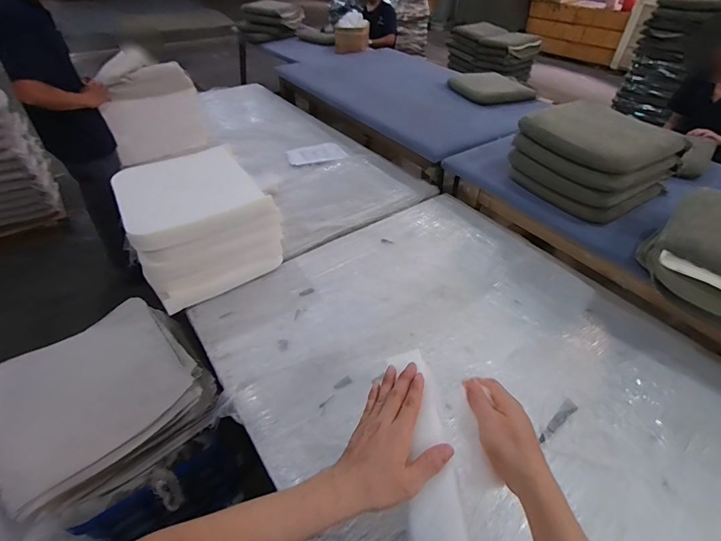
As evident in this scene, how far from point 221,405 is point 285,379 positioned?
0.571ft

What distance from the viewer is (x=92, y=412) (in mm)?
1027

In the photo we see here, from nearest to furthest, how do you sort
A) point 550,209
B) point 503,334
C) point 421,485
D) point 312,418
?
point 421,485
point 312,418
point 503,334
point 550,209

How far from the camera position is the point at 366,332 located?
1.125 metres

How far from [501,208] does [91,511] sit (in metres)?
1.715

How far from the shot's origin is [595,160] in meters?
1.282

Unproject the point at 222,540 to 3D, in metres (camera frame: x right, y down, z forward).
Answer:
(-0.140, 0.275, 0.380)

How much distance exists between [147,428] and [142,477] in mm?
192

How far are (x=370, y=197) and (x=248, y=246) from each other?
25.92 inches

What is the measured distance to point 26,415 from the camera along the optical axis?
1.035 m

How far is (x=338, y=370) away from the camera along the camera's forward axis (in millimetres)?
1039

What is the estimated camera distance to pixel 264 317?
1179 mm

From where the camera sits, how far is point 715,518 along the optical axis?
0.791m

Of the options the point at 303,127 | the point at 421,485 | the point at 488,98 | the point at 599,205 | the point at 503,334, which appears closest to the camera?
the point at 421,485

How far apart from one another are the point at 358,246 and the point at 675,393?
3.415ft

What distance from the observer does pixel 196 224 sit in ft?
3.704

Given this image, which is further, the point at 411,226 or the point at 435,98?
the point at 435,98

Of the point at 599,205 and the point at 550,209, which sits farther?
the point at 550,209

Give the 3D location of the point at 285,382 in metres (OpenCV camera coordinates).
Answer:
(-0.206, 0.307, 1.023)

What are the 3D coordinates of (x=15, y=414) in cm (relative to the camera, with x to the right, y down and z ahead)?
(-95.6, 40.0, 103.8)

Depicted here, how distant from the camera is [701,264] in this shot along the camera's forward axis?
0.957 metres

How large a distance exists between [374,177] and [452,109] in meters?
0.814

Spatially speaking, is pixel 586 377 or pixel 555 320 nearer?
pixel 586 377
